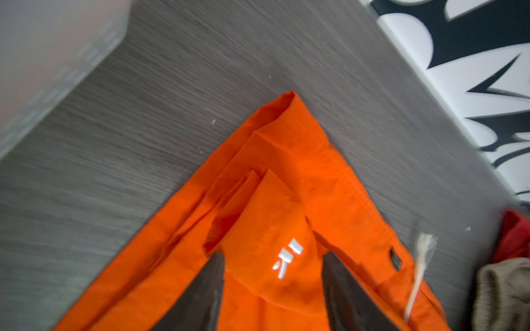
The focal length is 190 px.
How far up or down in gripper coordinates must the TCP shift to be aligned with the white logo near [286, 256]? Down: 3.8 centimetres.
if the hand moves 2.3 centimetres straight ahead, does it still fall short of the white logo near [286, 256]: Yes.
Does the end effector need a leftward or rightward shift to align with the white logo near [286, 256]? Right.
